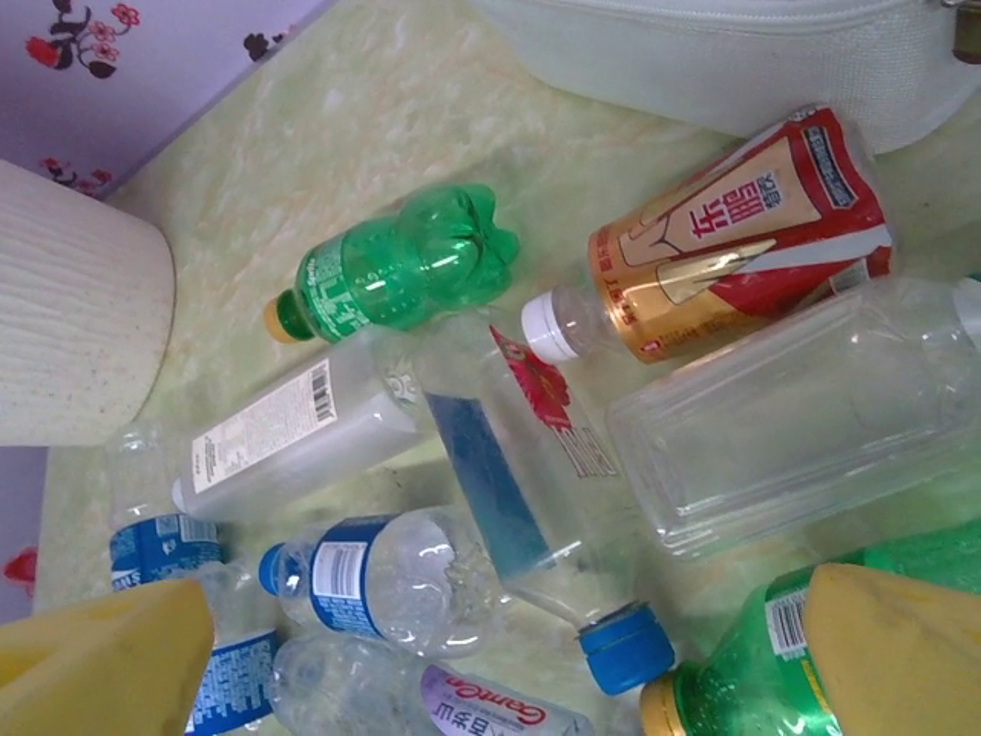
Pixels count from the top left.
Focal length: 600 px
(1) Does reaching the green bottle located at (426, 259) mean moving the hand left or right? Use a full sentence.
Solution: The green bottle located at (426, 259) is positioned to the gripper's left.
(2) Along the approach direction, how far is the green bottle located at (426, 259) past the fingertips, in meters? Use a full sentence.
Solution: Depth-wise, along the approach, the green bottle located at (426, 259) lies in front of the fingers by 0.202 meters.
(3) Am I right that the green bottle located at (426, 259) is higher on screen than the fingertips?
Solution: Yes.
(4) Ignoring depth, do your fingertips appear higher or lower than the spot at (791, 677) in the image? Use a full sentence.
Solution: In the image, the fingertips appear higher than the spot at (791, 677).
